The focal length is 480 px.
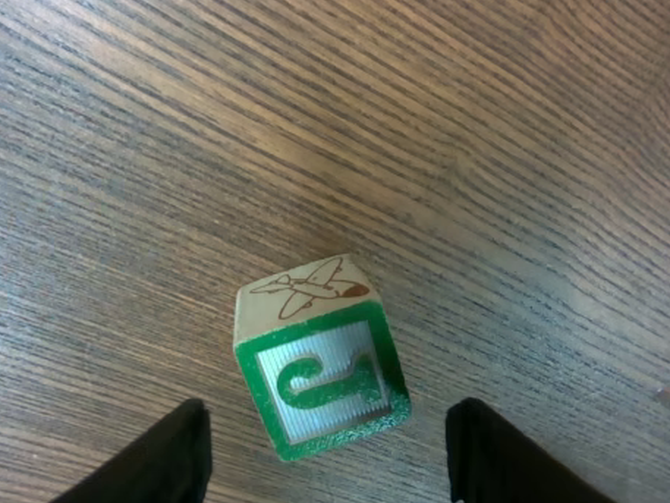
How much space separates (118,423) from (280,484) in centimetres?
4.8

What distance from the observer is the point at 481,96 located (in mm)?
114

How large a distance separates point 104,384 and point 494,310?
0.341 feet

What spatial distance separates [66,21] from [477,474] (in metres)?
0.118

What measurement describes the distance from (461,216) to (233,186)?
0.057 meters

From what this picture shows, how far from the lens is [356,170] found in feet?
0.374

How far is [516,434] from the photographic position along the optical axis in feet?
0.246

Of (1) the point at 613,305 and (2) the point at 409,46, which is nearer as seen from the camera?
(2) the point at 409,46

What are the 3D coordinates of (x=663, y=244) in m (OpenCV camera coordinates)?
(0.093, -0.002, 0.133)

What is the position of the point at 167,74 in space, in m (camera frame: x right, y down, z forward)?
(-0.036, -0.038, 0.102)

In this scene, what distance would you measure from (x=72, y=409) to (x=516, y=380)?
4.76 inches

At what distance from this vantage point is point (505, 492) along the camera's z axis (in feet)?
0.232

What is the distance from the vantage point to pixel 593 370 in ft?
0.464

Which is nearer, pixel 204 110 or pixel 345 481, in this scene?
pixel 204 110

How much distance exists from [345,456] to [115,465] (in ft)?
0.273

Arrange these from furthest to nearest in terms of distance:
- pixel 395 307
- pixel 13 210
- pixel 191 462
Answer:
pixel 395 307
pixel 13 210
pixel 191 462

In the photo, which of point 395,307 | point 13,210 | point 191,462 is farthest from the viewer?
point 395,307

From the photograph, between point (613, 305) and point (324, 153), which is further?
point (613, 305)

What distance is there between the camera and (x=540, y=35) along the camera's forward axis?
0.368ft

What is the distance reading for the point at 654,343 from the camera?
14.2 centimetres

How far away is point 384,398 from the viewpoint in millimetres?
94

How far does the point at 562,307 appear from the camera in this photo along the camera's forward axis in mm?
134

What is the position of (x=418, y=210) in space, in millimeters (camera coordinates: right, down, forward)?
(21, -10, 119)
